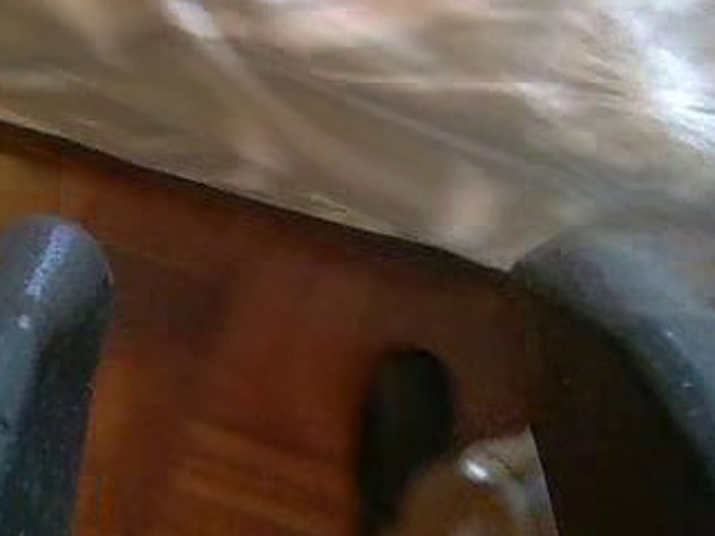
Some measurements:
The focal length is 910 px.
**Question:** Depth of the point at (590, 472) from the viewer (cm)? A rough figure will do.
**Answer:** 9 cm.

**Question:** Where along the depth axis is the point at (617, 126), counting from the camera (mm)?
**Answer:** 290 mm.

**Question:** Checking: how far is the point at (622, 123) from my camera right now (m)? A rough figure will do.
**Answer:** 0.29 m.

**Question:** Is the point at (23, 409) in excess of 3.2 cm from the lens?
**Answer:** Yes.

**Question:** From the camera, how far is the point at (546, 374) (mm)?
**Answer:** 98 mm.

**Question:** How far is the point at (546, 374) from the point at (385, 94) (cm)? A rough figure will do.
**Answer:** 20 cm.

